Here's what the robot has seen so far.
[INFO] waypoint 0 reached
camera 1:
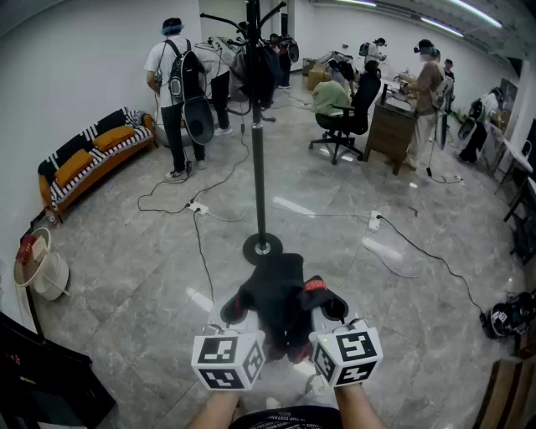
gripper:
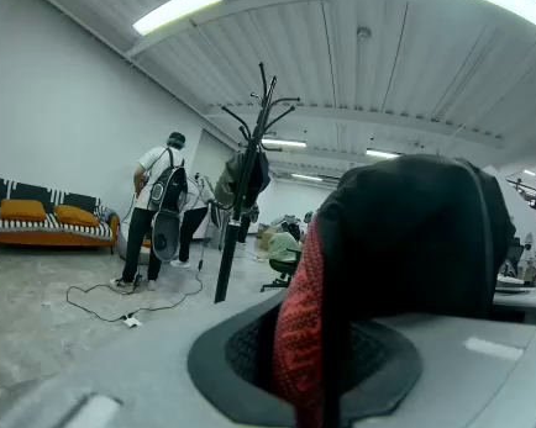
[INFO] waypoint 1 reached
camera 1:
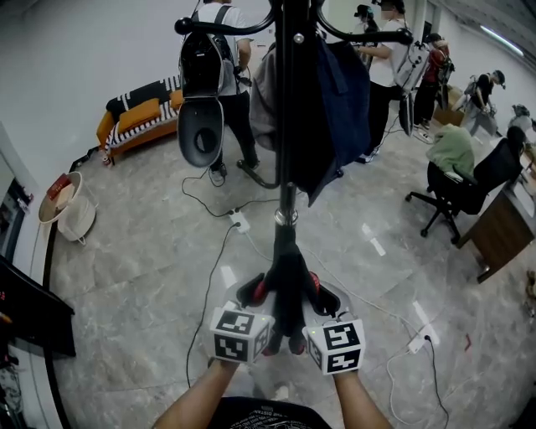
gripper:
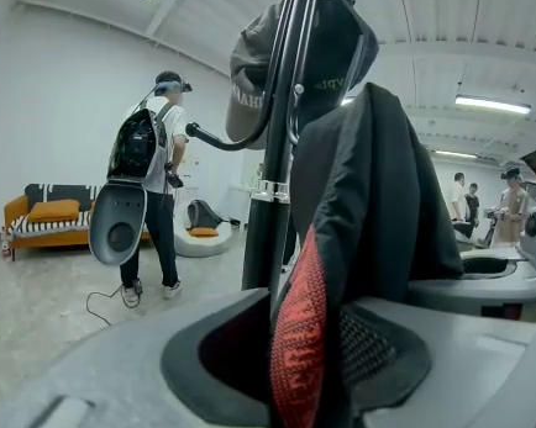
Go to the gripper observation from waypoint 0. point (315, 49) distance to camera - 5.2 ft
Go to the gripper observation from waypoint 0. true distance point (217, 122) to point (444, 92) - 14.0 ft
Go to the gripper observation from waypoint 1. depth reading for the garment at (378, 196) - 0.3 ft
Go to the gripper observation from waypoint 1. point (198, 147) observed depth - 8.7 ft
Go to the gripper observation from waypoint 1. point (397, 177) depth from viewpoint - 0.3 ft
